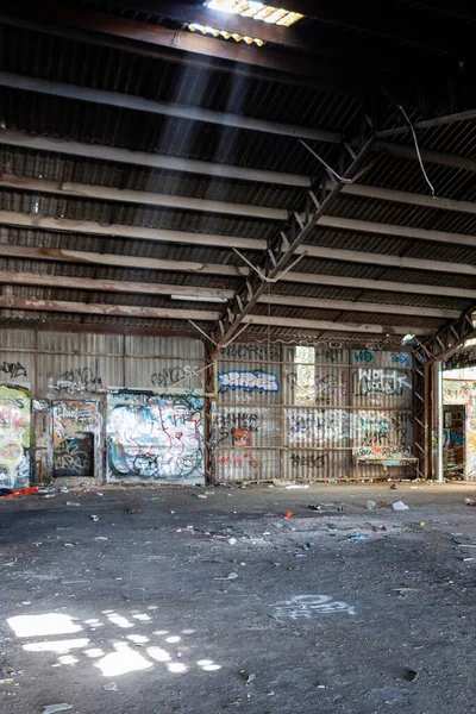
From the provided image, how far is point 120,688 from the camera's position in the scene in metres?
4.19

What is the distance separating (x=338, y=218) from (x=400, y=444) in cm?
1004

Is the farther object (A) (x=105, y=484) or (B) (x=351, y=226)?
(A) (x=105, y=484)

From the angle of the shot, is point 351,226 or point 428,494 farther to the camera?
point 428,494

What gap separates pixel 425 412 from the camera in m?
21.5

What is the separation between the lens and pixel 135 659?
15.4ft

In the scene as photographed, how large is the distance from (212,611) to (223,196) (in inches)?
380

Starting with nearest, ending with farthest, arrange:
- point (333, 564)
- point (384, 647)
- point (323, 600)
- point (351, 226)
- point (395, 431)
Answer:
point (384, 647), point (323, 600), point (333, 564), point (351, 226), point (395, 431)

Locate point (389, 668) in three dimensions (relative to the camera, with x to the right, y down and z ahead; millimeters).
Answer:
(1129, 2315, 4621)

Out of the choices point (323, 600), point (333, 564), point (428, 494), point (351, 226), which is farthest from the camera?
point (428, 494)

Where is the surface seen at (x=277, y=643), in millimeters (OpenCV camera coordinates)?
(329, 2362, 5125)

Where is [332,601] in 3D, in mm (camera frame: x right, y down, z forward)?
(971, 2510, 6375)

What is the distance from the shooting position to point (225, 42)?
9.42 m

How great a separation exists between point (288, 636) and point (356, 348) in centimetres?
1652

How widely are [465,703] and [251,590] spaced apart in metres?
3.04

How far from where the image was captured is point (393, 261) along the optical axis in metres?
16.4

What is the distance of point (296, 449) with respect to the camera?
20.1m

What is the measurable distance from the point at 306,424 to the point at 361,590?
1356 cm

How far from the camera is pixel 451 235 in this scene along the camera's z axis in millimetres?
15539

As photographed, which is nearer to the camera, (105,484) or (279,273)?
(279,273)

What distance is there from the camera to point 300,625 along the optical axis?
559 cm

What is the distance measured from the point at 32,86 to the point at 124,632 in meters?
8.40

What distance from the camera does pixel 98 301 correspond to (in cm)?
1750
